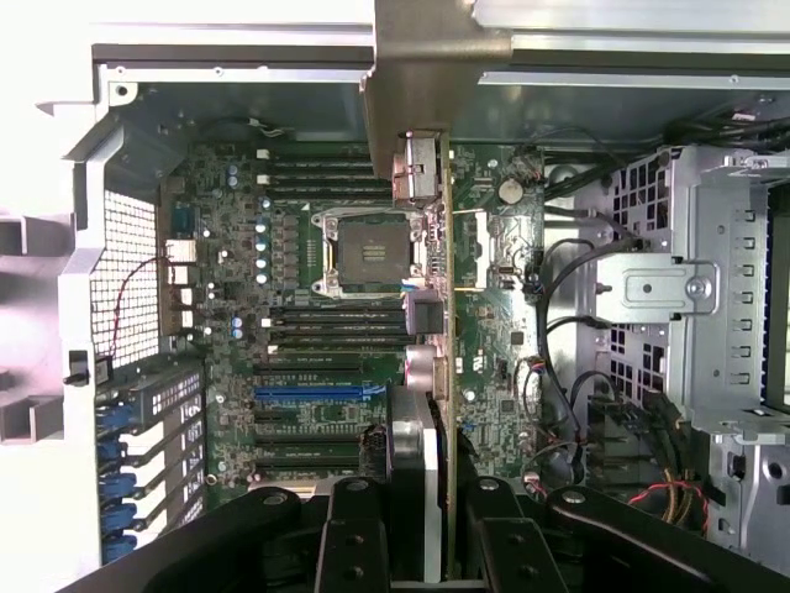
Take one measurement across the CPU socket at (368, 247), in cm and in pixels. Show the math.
Physical size ≈ 7.5 cm
Edge pixels: (368, 206), (368, 298)
Size in the image = 298 − 206 = 92 px
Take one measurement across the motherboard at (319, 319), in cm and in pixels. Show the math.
Physical size ≈ 29.4 cm
Edge pixels: (173, 326), (532, 311)
Size in the image = √((532 − 173)² + (326 − 311)²) = 359 px
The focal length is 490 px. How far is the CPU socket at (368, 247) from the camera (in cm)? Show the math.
Distance from the camera = focal length × physical size ÷ size in the image = 490 × 7.5 ÷ 92 = 39.9 cm
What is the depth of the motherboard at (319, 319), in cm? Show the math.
Distance from the camera = focal length × physical size ÷ size in the image = 490 × 29.4 ÷ 359 = 40.1 cm
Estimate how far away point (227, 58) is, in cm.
24.8
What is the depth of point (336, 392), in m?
0.406
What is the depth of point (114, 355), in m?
0.288
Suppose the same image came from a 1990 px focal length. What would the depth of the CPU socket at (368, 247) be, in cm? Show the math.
Distance from the camera = focal length × physical size ÷ size in the image = 1990 × 7.5 ÷ 92 = 162.2 cm
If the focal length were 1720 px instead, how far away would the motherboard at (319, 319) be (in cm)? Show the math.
Distance from the camera = focal length × physical size ÷ size in the image = 1720 × 29.4 ÷ 359 = 140.9 cm
